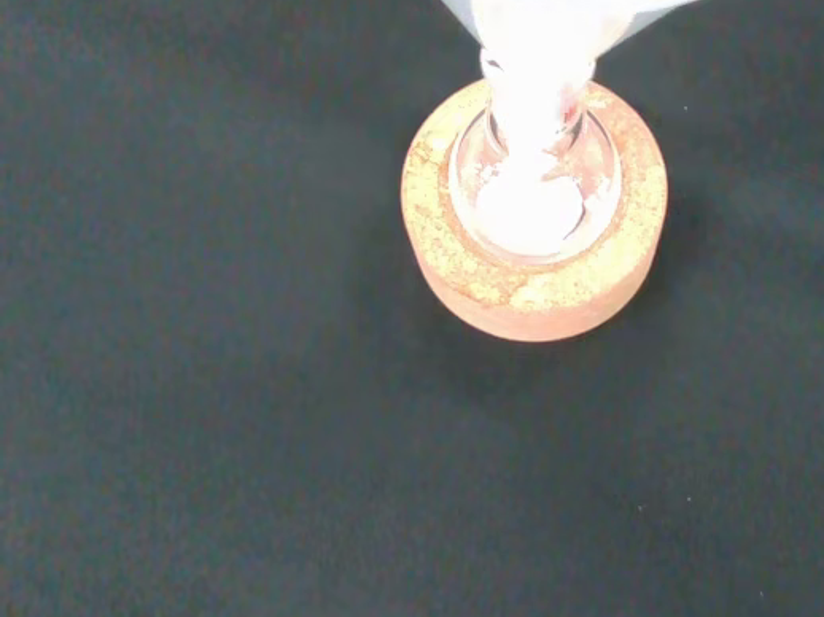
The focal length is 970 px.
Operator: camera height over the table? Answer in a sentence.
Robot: It's 28.8 centimetres up.
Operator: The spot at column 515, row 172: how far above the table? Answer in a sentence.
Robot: It's 5.4 centimetres up.
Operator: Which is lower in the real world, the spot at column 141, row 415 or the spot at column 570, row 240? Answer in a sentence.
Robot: It's the spot at column 141, row 415.
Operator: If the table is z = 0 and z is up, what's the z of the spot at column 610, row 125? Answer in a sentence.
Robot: It's 3.5 centimetres up.
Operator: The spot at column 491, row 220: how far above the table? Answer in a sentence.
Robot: It's 4.0 centimetres up.
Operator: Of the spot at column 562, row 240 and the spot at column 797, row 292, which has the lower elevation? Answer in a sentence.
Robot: It's the spot at column 797, row 292.
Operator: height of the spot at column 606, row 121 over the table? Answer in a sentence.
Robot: Its height is 3.5 centimetres.
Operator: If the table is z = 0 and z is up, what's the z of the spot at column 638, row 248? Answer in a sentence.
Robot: It's 3.1 centimetres up.
